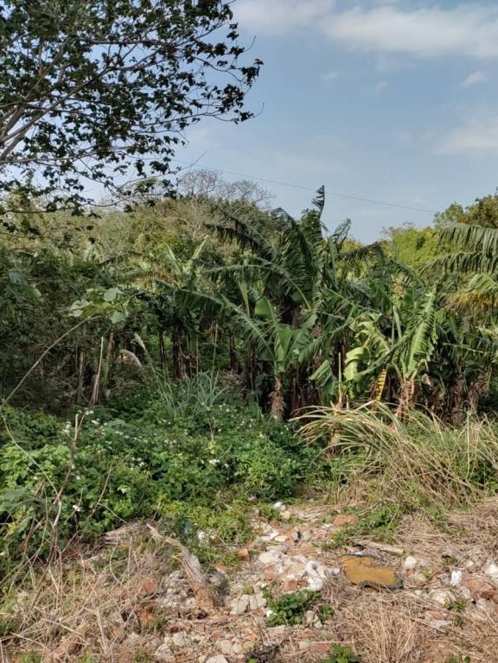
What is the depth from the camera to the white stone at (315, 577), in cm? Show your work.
Opposite edges: (313, 560), (317, 591)
Physical span across the view ≈ 22.8 cm
Span in pixels = √((317 - 313)² + (591 - 560)²) = 31 px
Focal length ≈ 560 px
Depth = focal length · physical span / span in pixels = 560 · 22.8 / 31 = 411.9 cm
